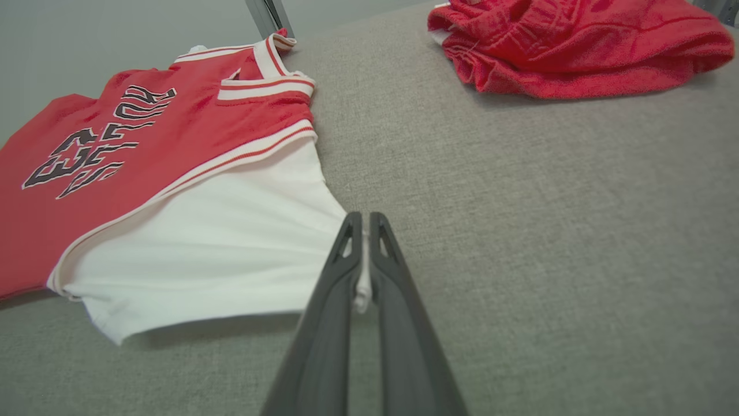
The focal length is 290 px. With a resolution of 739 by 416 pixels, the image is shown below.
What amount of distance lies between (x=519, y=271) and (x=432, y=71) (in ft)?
0.523

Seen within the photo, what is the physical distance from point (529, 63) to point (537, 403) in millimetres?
166

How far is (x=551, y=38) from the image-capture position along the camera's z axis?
0.149 meters

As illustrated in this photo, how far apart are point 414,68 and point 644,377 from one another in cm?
21.6

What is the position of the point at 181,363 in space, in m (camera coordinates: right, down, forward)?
(-0.080, 0.068, 0.118)

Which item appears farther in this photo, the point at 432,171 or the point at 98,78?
the point at 98,78

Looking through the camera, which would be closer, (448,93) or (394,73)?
(448,93)

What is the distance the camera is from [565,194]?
0.129 metres

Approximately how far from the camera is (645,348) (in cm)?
9.0

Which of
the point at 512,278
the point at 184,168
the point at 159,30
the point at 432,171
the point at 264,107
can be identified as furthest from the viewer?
the point at 159,30

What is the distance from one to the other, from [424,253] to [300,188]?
7.5cm

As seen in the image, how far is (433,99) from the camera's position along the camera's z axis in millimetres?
188

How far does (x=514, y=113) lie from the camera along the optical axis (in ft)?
0.543

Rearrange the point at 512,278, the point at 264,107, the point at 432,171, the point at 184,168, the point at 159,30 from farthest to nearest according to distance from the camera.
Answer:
the point at 159,30, the point at 264,107, the point at 184,168, the point at 432,171, the point at 512,278

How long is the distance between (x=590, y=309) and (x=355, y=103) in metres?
0.177

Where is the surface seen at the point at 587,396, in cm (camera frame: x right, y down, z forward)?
(7.0, 6.2, 8.7)

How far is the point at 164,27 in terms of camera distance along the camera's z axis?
59.8 centimetres

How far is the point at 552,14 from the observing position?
145 millimetres

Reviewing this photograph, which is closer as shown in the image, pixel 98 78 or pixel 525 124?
pixel 525 124

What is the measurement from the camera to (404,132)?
173mm

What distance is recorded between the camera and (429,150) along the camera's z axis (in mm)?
160

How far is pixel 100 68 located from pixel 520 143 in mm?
909

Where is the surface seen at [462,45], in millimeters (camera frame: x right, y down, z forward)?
(67, -112, 198)
